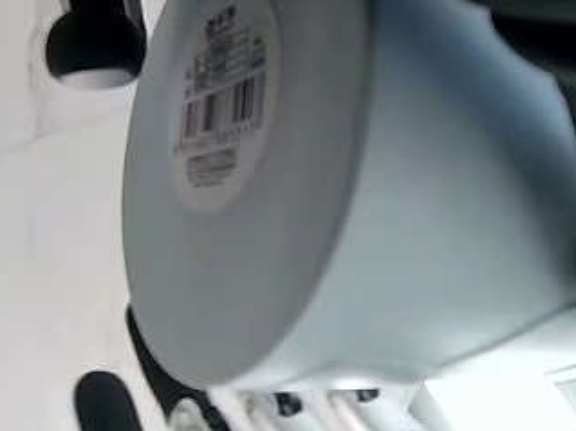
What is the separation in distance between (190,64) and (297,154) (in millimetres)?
40

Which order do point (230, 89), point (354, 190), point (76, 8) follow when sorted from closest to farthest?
point (354, 190) < point (230, 89) < point (76, 8)

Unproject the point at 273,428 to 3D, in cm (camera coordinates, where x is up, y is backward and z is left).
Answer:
(-5.3, -14.7, 0.4)

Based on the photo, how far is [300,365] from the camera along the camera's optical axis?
8.4 centimetres

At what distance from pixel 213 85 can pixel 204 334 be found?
43mm

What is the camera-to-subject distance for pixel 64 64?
12.5cm

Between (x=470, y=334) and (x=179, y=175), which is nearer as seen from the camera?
(x=470, y=334)

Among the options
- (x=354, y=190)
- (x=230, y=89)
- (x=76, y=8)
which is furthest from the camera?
(x=76, y=8)

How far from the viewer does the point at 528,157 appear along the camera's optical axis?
8.0cm

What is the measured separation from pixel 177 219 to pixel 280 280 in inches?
1.29

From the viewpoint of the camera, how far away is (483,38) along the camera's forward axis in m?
0.078

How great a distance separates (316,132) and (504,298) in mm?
37

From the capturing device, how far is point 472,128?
7.6cm

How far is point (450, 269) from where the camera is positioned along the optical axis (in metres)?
0.079

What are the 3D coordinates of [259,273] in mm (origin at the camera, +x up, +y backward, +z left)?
(-8, -84, 4)

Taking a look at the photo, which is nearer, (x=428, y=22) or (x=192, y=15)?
(x=428, y=22)

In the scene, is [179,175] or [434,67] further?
[179,175]

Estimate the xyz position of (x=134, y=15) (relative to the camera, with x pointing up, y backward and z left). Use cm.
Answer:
(4.7, -12.9, 3.6)

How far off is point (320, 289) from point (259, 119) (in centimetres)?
2.8

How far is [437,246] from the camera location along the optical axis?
77mm

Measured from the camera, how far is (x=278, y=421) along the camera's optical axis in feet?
0.482

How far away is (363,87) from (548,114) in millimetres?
32

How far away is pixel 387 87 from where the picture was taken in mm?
71
